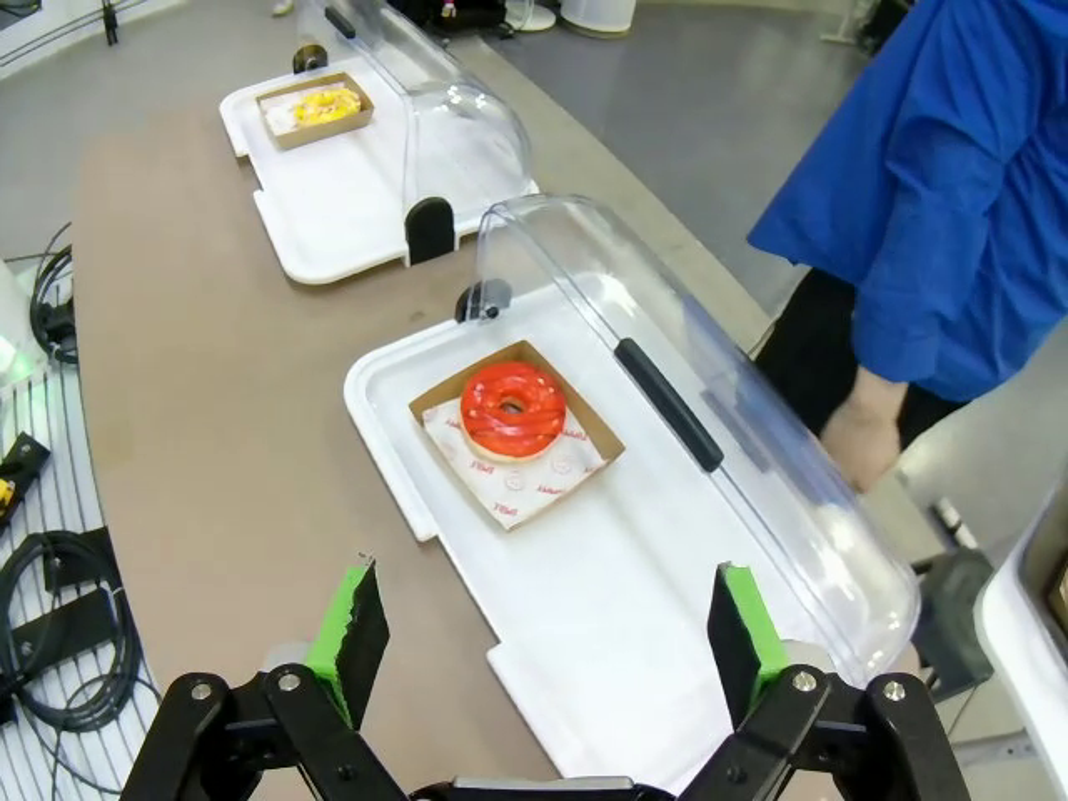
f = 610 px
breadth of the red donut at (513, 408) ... 8.8 cm
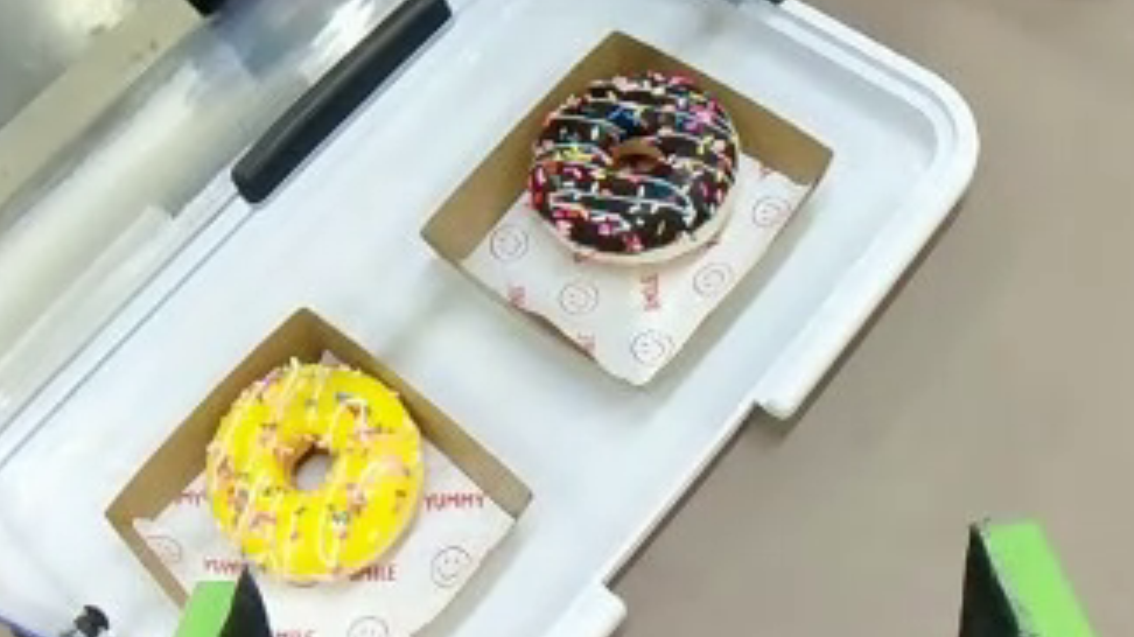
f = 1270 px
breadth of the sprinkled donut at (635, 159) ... 9.0 cm
